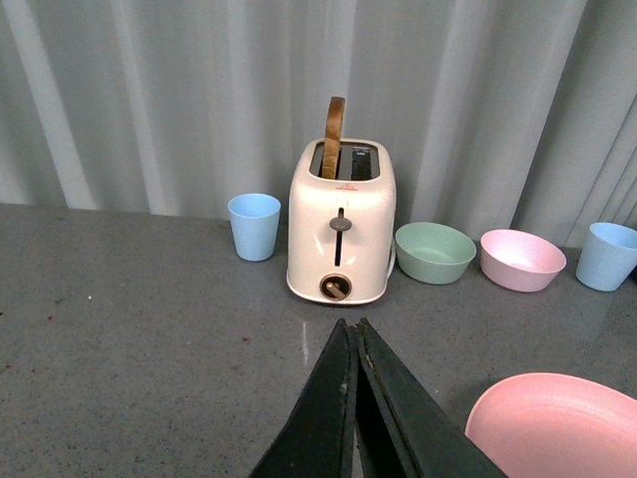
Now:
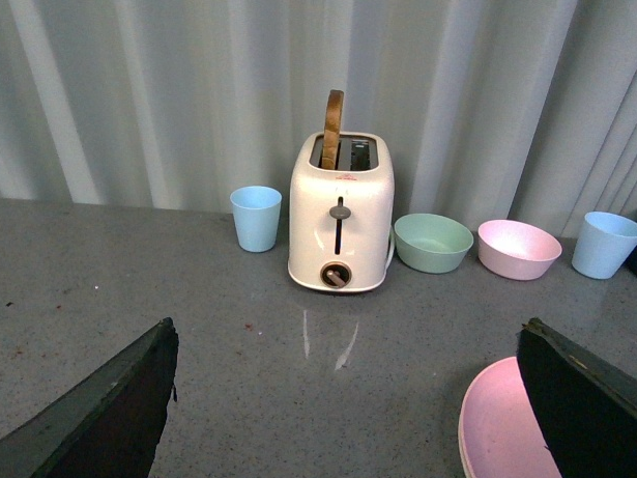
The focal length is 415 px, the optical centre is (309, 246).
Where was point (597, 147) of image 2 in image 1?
[602, 157]
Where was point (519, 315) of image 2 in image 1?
[523, 329]
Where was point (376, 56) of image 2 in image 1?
[378, 62]
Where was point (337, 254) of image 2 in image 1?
[337, 266]
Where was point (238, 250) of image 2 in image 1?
[236, 259]
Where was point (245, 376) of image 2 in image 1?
[242, 393]
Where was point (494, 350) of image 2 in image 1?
[497, 366]
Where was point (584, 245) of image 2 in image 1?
[589, 256]
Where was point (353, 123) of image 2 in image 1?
[355, 130]
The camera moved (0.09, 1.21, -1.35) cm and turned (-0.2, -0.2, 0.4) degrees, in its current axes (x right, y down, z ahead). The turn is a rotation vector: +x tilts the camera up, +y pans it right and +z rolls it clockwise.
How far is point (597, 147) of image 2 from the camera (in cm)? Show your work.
Same point in image 1: (602, 157)
Lens distortion: small
With the camera's turn undone = (602, 157) rotated by (0.2, 0.2, -0.4) degrees = (604, 153)
Shift in x = 604 - 597 = 7 px, too small to triangulate
Depth by eye: about 61.2 cm
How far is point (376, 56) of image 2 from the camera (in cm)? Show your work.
Same point in image 1: (378, 62)
Lens distortion: small
With the camera's turn undone = (378, 62) rotated by (0.2, 0.2, -0.4) degrees = (378, 60)
Shift in y = 60 - 56 = 4 px, too small to triangulate
Depth by eye: about 61.1 cm
